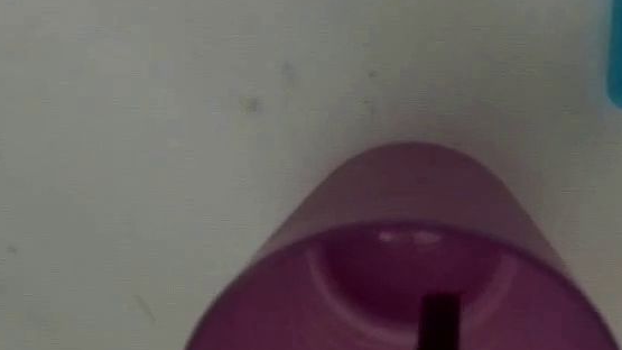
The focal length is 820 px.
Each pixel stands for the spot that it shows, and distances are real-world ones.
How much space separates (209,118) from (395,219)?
0.09 m

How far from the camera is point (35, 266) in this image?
0.757ft

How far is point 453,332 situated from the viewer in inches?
5.49

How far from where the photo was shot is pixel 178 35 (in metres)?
0.20

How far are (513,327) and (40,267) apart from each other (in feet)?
0.41

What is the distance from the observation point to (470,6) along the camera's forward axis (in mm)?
191

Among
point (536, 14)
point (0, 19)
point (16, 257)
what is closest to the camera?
point (536, 14)

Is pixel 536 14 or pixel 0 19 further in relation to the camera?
pixel 0 19

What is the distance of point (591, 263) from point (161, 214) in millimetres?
112

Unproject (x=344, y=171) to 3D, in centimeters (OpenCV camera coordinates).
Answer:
(0.8, -0.1, 19.4)

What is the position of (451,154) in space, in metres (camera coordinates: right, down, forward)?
(0.034, -0.005, 0.199)

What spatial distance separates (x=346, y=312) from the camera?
0.706 feet

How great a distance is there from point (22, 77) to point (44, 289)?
5.7 centimetres

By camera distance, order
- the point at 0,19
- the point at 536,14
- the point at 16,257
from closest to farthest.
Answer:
1. the point at 536,14
2. the point at 0,19
3. the point at 16,257

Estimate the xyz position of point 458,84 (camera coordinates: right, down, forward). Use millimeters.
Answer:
(36, -22, 197)

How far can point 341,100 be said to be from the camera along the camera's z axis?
7.99 inches

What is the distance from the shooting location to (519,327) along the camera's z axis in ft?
0.64

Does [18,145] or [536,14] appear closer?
[536,14]

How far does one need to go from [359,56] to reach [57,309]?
10.8 centimetres

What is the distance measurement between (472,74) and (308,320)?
0.07 meters

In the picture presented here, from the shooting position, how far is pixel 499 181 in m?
0.20

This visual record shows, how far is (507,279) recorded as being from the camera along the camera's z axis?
0.21m
